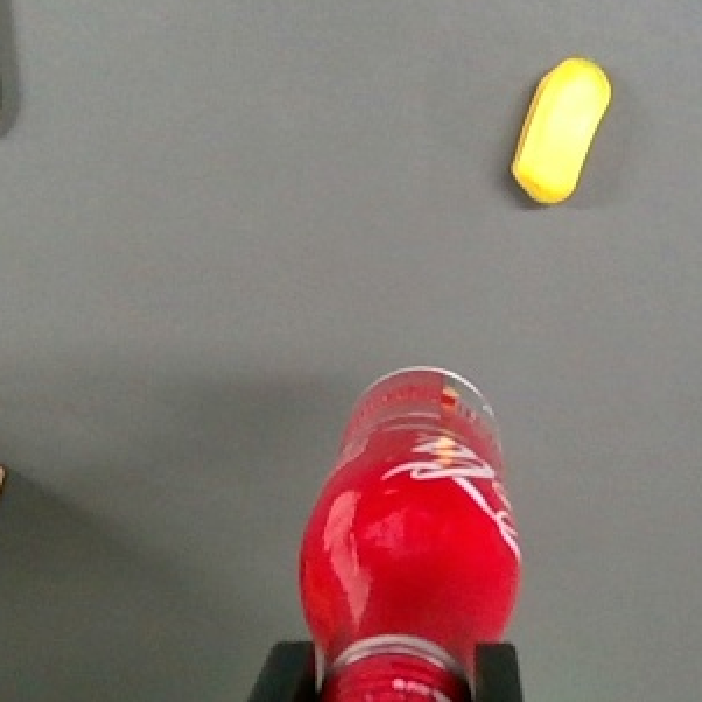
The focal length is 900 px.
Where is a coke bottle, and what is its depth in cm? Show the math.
Position in the image: (409, 560)
Edges: (304, 611), (511, 611)
Apparent size = 511 - 304 = 207 px
Physical size ~ 4.5 cm
Distance = focal length * physical size / apparent size = 900 * 4.5 / 207 = 19.6 cm
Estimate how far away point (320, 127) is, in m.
0.543
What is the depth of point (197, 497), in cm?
62.4
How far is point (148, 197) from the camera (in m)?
0.557
